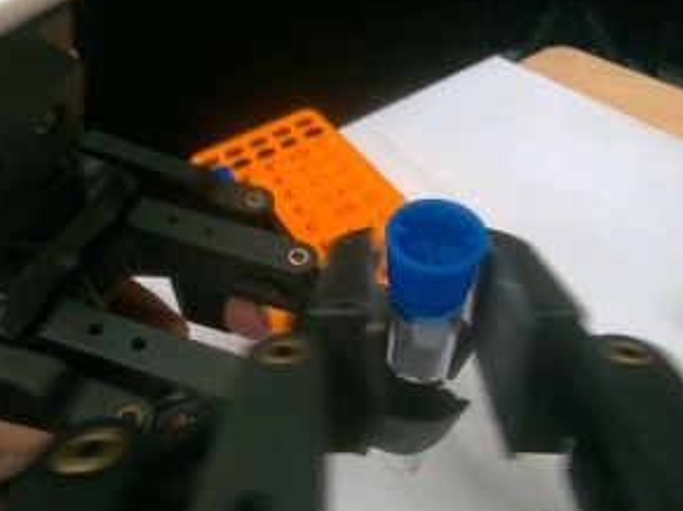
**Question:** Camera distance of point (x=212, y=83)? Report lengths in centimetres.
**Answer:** Approx. 90.7 centimetres.

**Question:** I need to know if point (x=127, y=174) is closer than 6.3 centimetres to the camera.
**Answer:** No.

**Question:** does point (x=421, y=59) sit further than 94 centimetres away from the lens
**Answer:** Yes.

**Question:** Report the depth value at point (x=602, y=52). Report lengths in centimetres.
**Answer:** Approx. 138.9 centimetres.

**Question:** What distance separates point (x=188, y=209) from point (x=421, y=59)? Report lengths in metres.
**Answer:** Approx. 1.272 metres.

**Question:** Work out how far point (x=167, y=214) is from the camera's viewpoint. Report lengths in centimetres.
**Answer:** Approx. 14.3 centimetres.

